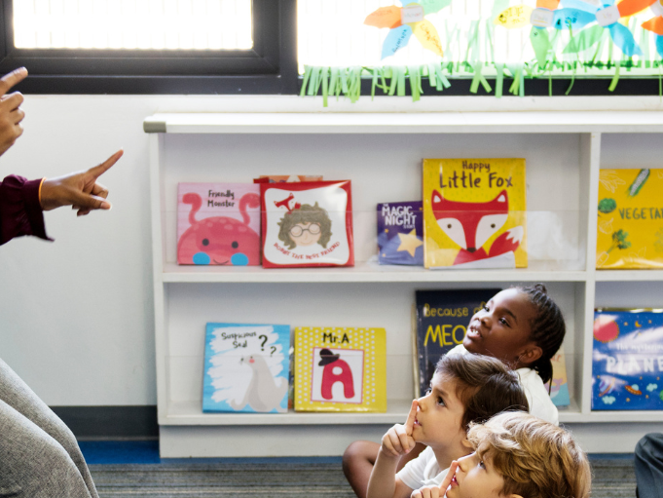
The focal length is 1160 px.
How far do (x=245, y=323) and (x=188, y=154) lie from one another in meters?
0.50

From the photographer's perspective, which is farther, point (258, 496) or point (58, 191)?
point (258, 496)

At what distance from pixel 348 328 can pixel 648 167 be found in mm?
965

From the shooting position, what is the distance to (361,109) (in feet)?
10.7

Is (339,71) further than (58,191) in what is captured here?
Yes

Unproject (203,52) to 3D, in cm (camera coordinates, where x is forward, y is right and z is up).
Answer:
(327, -35, 55)

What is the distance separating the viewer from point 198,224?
10.5 feet

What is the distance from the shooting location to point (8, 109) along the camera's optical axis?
1780 millimetres

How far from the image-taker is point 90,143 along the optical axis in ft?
10.7

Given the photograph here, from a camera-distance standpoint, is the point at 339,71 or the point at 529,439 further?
the point at 339,71

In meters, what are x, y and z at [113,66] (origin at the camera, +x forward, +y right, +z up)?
(3.24, -0.60, 0.50)

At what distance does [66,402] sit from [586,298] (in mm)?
1523

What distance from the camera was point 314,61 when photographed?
10.7ft

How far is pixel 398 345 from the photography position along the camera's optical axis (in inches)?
131

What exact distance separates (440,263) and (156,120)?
33.4 inches

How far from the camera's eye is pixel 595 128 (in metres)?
3.00

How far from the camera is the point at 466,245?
3175 millimetres

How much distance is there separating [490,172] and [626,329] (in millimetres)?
584

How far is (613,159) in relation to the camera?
325 centimetres

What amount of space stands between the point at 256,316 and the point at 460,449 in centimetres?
131

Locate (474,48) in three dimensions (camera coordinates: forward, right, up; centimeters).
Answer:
(320, 40, 55)
